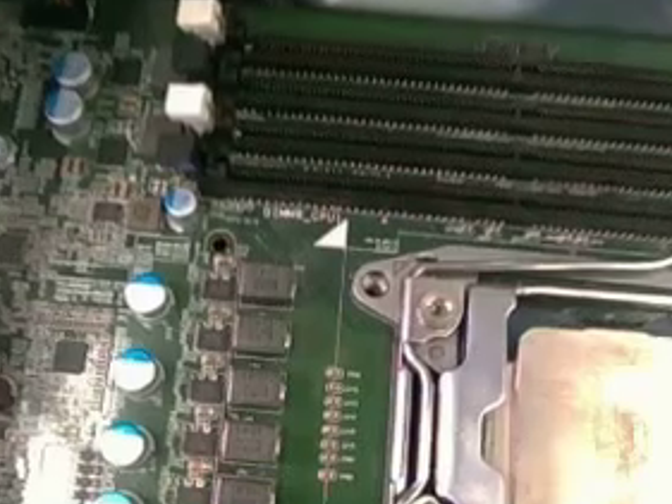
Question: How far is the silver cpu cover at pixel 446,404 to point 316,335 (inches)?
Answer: 1.1 inches

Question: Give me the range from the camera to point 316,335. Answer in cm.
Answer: 19.0 centimeters

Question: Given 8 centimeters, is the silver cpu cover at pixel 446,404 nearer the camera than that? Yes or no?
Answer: No

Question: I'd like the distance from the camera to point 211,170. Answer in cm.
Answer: 18.5 centimeters

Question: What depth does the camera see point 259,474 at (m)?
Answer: 0.181 meters

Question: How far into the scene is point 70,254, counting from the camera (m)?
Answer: 0.193 meters

